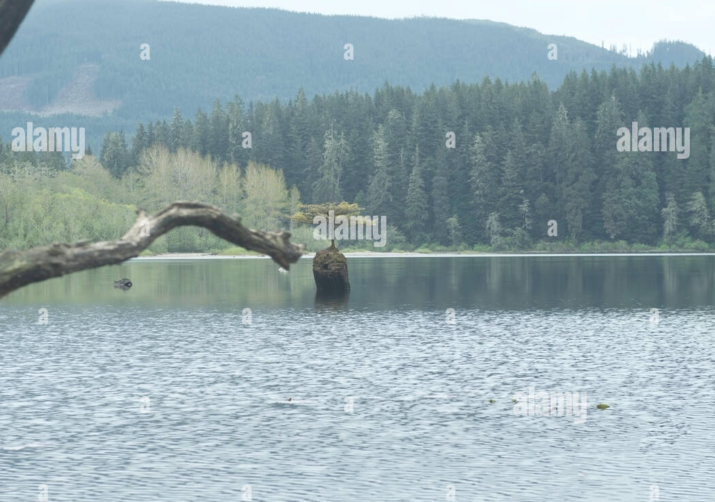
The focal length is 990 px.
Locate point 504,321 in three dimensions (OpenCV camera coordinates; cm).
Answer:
(856, 412, 5741)

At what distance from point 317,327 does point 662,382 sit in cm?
2358

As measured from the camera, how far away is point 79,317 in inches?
2438

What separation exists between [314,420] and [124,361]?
15.9m

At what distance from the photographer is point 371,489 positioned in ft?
66.2

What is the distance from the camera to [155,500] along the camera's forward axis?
19440 millimetres

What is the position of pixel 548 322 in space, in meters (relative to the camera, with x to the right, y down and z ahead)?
(10.96, 4.12, 56.77)

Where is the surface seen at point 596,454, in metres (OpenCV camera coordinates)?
(5.67, 4.82, 23.42)

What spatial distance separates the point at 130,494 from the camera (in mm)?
19872

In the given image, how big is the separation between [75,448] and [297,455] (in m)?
5.55

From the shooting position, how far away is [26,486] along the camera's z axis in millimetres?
20541

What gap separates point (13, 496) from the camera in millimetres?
19667

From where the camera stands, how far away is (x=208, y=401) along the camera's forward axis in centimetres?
3119

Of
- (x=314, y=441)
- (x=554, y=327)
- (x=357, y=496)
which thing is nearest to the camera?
(x=357, y=496)

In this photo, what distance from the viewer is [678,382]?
1374 inches

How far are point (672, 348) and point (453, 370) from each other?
41.5 ft

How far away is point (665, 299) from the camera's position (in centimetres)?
7240

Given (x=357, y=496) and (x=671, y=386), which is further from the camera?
(x=671, y=386)

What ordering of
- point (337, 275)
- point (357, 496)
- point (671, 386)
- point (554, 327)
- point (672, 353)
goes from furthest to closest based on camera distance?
point (337, 275) > point (554, 327) > point (672, 353) > point (671, 386) > point (357, 496)

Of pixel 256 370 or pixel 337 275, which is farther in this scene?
pixel 337 275

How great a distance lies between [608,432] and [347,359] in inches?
665

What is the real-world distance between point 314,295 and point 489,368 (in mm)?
40791

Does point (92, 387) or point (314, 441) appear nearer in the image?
point (314, 441)
